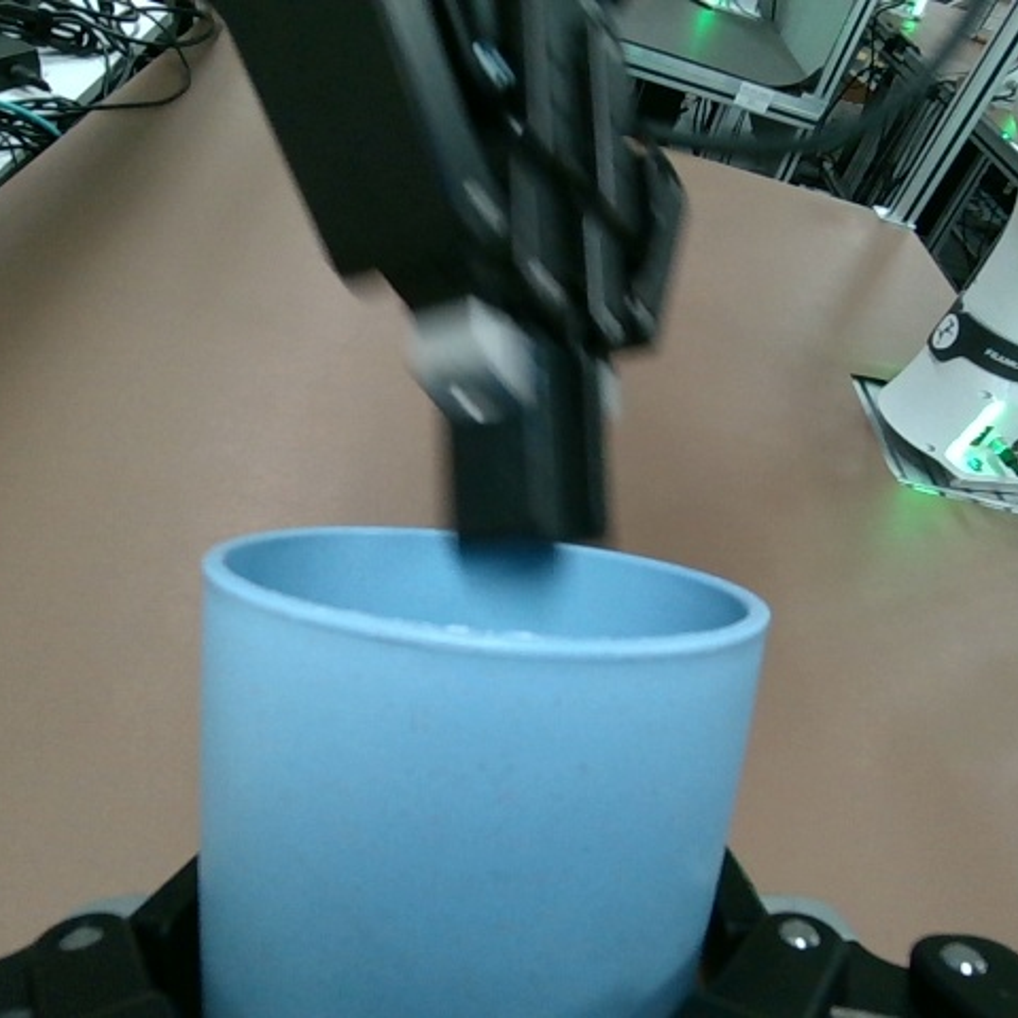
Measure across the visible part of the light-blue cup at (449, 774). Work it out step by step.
True size ≈ 7.2 cm
Opposite edges: (201, 771), (738, 778)
Size in pixels = √((738 − 201)² + (778 − 771)²) = 537 px
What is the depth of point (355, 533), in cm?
14.8
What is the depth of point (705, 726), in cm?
10.2
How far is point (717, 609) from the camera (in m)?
0.132
